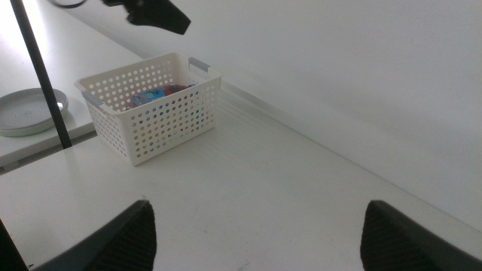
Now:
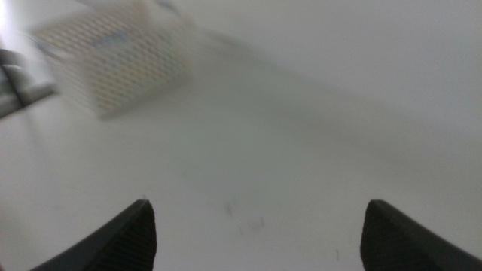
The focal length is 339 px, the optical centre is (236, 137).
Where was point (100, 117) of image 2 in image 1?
[133, 163]
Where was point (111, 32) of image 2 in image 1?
[147, 84]
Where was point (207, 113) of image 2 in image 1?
[227, 166]
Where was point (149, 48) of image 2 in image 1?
[181, 105]
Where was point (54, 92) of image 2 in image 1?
[92, 133]
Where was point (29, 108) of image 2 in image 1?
[70, 150]
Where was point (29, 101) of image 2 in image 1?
[70, 142]
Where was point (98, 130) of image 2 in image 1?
[130, 175]
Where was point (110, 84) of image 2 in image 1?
[145, 136]
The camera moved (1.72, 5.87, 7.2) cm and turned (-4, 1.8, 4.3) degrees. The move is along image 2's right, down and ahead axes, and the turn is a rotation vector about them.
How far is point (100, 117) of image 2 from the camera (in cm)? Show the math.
Match in image 1: (133, 163)
Lens distortion: small
With the camera's turn undone = (133, 163) rotated by (4, -1.8, -4.3) degrees = (123, 148)
Parallax in y = 148 - 117 = 31 px
Pixels from centre = 148 - 137 = 11 px
Depth = (focal length · move down - pixels from centre · move ahead) / parallax = (339 · 5.87 - 11 · 7.2) / 31 = (1989.93 - 79.2) / 31 = 1910.73 / 31 = 61.6 cm
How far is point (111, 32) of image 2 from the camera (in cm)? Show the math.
Match in image 1: (147, 84)
Lens distortion: small
With the camera's turn undone = (147, 84) rotated by (4, -1.8, -4.3) degrees = (130, 66)
Parallax in y = 66 - 32 = 34 px
Pixels from centre = 66 - 137 = -71 px
Depth = (focal length · move down - pixels from centre · move ahead) / parallax = (339 · 5.87 - (-71) · 7.2) / 34 = (1989.93 - (-511.2)) / 34 = 2501.13 / 34 = 73.6 cm
